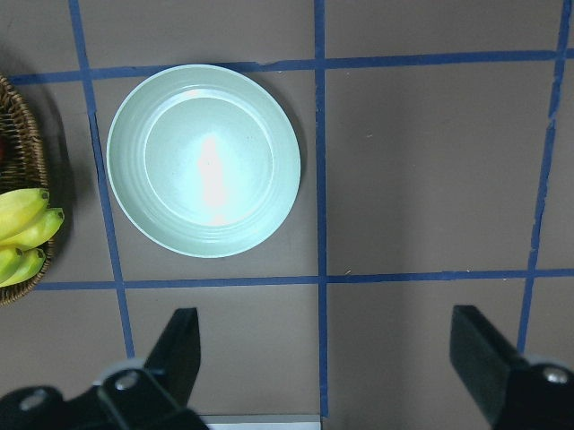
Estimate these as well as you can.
the plate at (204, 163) left-right relation to gripper: left
pre-approach TCP alignment for the basket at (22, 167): left 30.6 cm, up 2.8 cm
the basket offset from the jaw tips along pointing direction: 28.9 cm
vertical error from the gripper axis to the plate, wrist view: up 3.2 cm
fingers to the plate forward along the gripper's pointing direction: 29.5 cm
